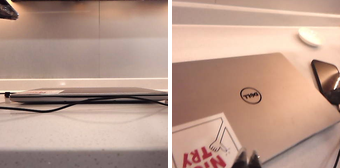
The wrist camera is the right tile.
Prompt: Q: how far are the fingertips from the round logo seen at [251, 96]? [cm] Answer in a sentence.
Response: From the fingertips, the distance to the round logo seen at [251, 96] comes to 24.7 cm.

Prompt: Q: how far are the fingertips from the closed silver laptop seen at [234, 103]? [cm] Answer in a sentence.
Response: From the fingertips, the distance to the closed silver laptop seen at [234, 103] comes to 22.3 cm.

